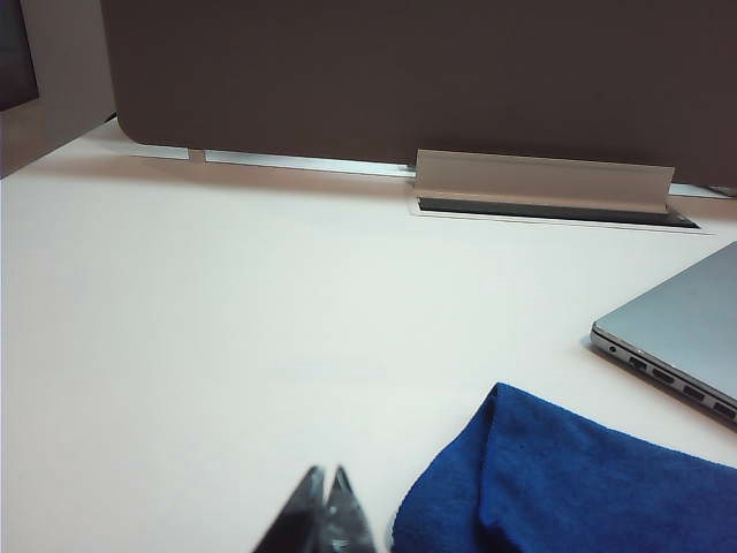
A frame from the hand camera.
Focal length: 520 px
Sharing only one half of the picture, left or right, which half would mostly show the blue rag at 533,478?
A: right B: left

A

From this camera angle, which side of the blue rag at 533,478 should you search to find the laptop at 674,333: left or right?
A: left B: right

B

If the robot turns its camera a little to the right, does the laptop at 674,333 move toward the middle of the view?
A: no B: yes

B

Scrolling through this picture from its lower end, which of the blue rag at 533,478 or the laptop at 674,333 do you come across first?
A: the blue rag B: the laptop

A

